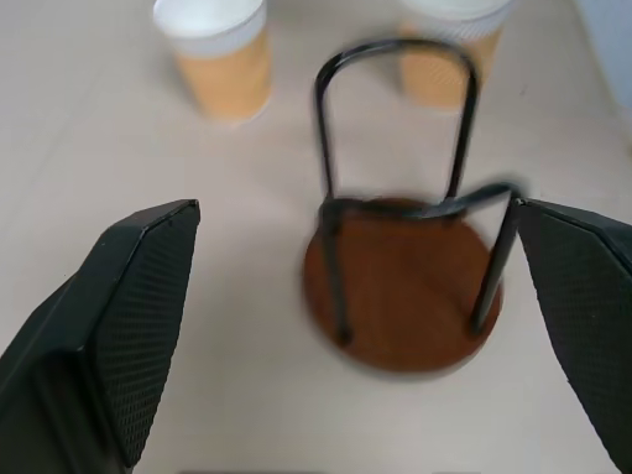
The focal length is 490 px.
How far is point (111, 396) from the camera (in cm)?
6.3
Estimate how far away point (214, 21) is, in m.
0.322
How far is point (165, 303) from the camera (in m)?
0.081
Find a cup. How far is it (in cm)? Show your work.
Pixel: (210, 16)
Endpoints: (171, 48), (268, 43)
Apparent span = sqrt((268 - 171)^2 + (48 - 43)^2) = 97 px
Real span: about 6.2 cm
Distance = focal length * real span / apparent span = 490 * 6.2 / 97 = 31.3 cm
